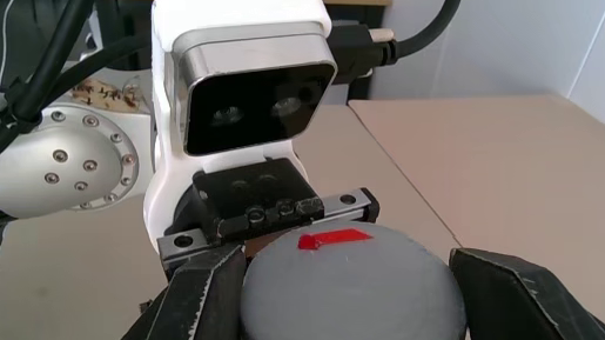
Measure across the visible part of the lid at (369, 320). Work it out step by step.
Real span ≈ 4.3 cm
Edge pixels: (241, 312), (465, 326)
Span in the image = √((465 − 241)² + (326 − 312)²) = 224 px
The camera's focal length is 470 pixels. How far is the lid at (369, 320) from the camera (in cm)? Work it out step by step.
Distance = focal length × real span ÷ span in the image = 470 × 4.3 ÷ 224 = 9.0 cm
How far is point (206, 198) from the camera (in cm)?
14.1
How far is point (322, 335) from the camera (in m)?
0.086
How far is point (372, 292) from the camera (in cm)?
9.5
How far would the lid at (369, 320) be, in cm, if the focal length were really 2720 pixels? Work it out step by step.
Distance = focal length × real span ÷ span in the image = 2720 × 4.3 ÷ 224 = 52.2 cm
